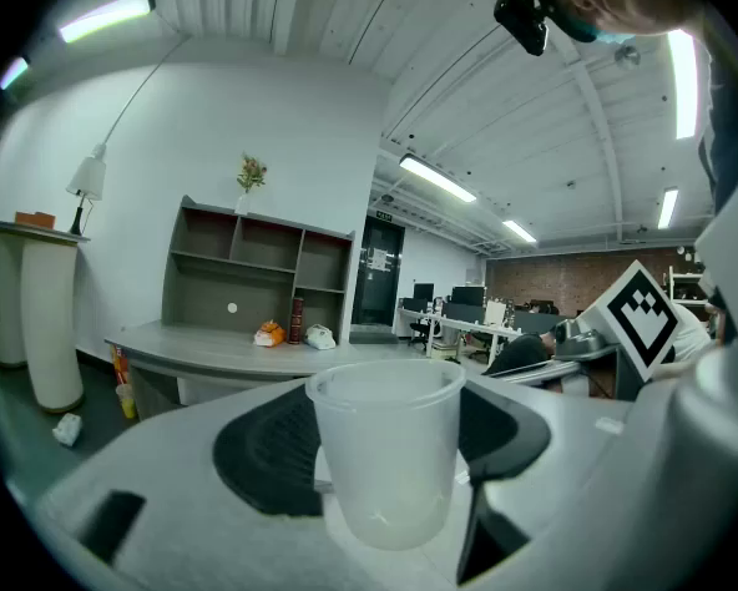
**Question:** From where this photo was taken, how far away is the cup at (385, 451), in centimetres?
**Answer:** ~5.4 centimetres

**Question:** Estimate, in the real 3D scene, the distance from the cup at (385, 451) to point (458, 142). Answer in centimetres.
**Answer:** ~269.0 centimetres

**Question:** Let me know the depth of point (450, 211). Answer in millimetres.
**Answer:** ~3333 millimetres

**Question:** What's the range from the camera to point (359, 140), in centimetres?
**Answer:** ~105.3 centimetres

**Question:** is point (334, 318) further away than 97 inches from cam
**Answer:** nope

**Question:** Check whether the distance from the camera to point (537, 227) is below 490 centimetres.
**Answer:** yep

